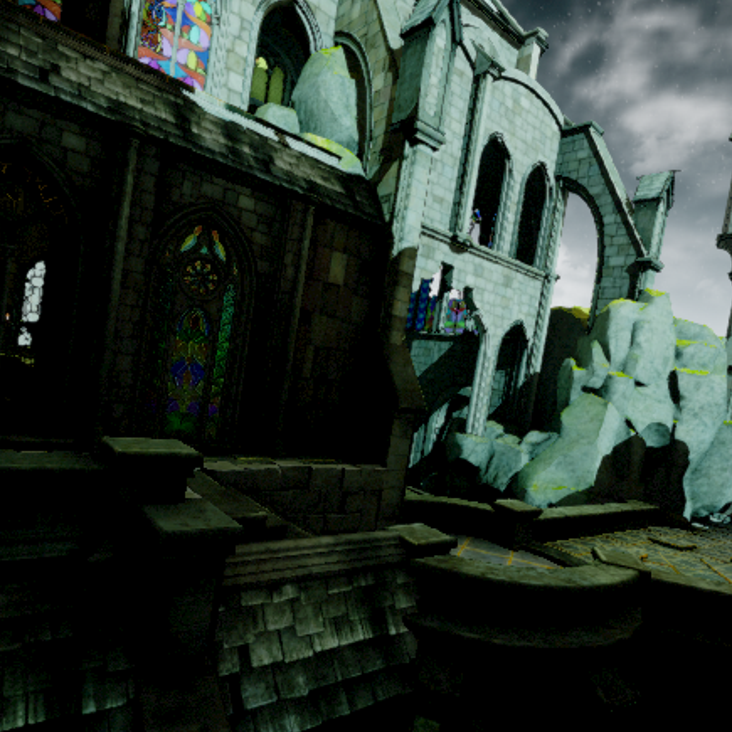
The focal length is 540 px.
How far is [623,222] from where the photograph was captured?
20.9 metres

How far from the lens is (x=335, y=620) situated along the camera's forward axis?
740 centimetres

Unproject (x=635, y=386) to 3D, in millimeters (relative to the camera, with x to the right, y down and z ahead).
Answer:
(9899, 766, 18980)

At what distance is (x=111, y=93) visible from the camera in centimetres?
1051

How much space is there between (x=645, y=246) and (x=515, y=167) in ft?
20.1

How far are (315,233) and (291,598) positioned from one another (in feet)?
26.8

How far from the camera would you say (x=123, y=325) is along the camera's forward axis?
10197 millimetres

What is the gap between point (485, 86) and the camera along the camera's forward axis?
20.1 metres

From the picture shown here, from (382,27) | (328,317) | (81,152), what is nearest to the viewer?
(81,152)

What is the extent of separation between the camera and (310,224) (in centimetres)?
1220

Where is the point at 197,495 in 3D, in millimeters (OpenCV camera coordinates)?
(-2453, 1939, 8047)

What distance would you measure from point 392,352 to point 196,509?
24.0 feet

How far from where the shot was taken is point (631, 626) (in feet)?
28.3

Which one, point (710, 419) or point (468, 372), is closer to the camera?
point (710, 419)

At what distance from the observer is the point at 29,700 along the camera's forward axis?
5.23 m

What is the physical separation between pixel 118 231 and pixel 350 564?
276 inches

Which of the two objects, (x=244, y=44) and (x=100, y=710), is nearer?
(x=100, y=710)

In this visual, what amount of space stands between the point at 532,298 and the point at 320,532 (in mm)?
15973

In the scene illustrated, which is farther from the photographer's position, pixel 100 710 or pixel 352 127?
pixel 352 127

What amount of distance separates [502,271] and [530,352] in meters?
4.03

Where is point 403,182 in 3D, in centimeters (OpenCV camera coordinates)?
(94, -435, 1326)

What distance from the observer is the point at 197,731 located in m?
5.64

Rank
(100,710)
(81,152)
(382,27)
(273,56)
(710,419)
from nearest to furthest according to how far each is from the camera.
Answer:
(100,710)
(81,152)
(382,27)
(710,419)
(273,56)
